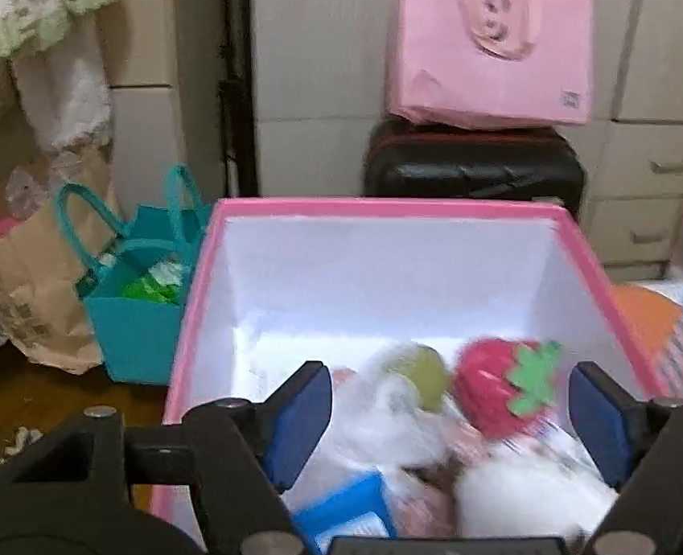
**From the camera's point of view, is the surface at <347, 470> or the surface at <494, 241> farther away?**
The surface at <494, 241> is farther.

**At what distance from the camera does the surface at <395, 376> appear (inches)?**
11.1 inches or so.

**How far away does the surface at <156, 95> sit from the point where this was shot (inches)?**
I'd say 44.4 inches.

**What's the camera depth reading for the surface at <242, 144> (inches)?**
I'd say 46.3 inches.

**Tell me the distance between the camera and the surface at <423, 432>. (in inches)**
Estimated at 11.1 inches.

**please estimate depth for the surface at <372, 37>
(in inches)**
I'd say 38.3 inches.

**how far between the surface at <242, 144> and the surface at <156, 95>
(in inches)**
Roughly 8.1 inches in a straight line.

